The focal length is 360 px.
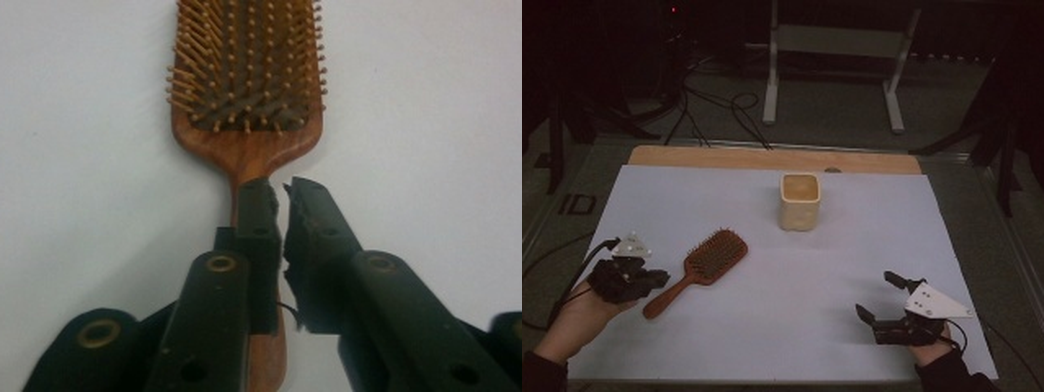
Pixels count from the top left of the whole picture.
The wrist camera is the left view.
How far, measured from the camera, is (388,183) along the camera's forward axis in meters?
0.204

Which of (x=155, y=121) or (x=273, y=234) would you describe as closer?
(x=273, y=234)

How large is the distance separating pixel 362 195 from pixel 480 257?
0.070 metres

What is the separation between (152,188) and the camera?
19.0cm

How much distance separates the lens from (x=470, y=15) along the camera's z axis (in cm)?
25.0

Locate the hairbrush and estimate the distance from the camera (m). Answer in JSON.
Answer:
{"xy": [252, 90], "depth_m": 0.192}

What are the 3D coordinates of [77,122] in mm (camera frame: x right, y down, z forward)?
(-105, -42, 198)

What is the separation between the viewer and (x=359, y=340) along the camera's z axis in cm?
7.0

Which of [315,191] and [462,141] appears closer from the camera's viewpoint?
[315,191]

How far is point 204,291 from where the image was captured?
0.212 feet

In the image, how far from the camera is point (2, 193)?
18.1 cm

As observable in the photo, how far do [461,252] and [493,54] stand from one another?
14.1 centimetres

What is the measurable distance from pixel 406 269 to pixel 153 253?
136 millimetres

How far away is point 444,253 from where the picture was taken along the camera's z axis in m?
0.194

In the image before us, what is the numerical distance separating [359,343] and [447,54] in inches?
9.12

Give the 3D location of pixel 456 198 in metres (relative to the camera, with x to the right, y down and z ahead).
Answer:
(0.110, 0.001, 0.205)

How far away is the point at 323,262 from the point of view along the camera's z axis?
0.079 metres

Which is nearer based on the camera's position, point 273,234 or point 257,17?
point 273,234
